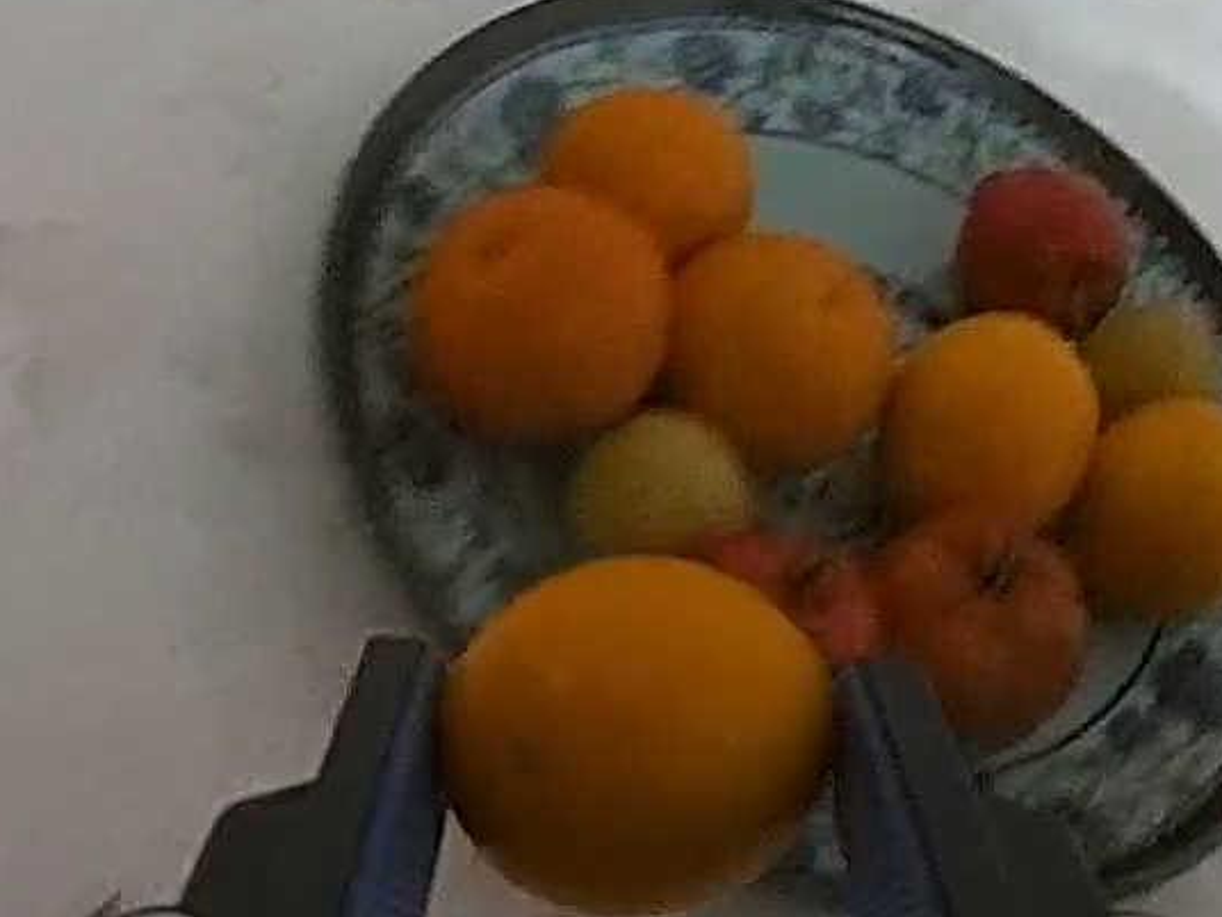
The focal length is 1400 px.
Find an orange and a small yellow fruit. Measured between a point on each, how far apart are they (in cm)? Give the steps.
Orange: at (641, 726), depth ≈ 10.4 cm
Small yellow fruit: at (655, 480), depth ≈ 18.1 cm
Gap across the image ≈ 1.1 cm
Depth gap = 18.1 - 10.4 = 7.7 cm
Total distance = √(gap across the image² + depth gap²) = √(1.1² + 7.7²) = 7.8 cm
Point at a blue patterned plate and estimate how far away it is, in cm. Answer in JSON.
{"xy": [869, 119], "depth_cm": 26.7}
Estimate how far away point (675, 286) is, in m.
0.196
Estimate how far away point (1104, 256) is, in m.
0.229
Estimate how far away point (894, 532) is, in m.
0.203
